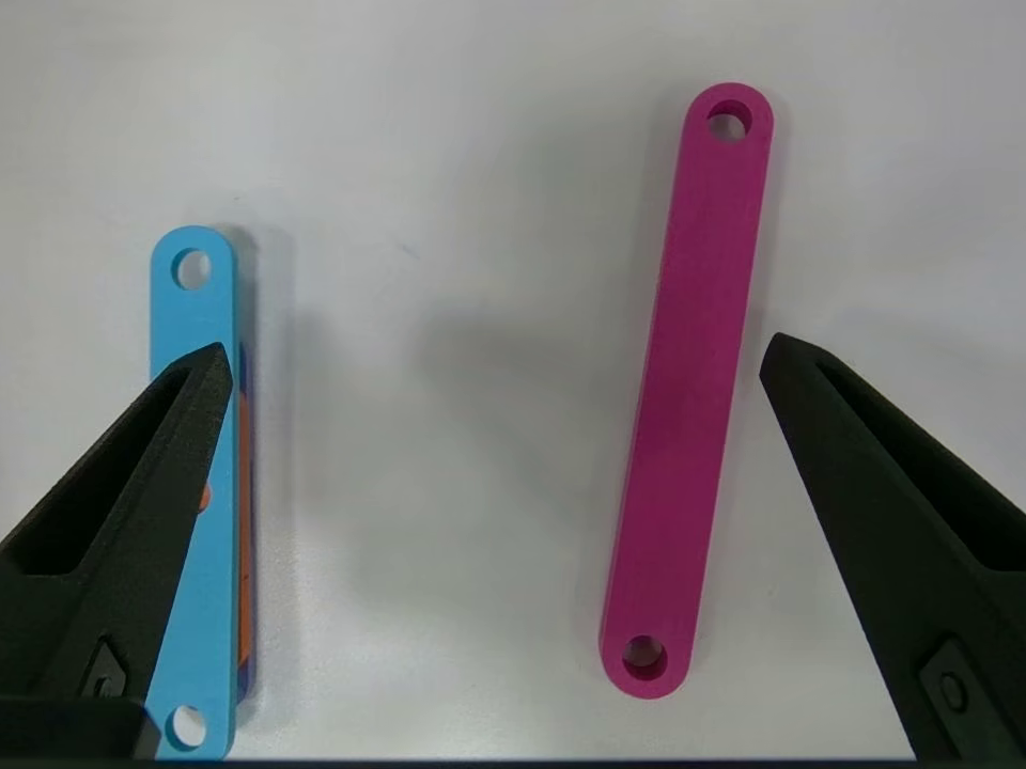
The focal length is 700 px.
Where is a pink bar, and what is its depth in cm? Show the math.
Position in the image: (719, 169)
Opposite edges: (637, 695), (735, 84)
Apparent size = sqrt((735 - 637)^2 + (695 - 84)^2) = 619 px
Real size: about 12.3 cm
Distance = focal length * real size / apparent size = 700 * 12.3 / 619 = 13.9 cm
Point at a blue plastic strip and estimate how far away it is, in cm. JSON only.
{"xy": [192, 311], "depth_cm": 15.4}
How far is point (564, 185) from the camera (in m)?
0.155
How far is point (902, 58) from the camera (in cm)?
14.6
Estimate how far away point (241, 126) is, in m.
0.168
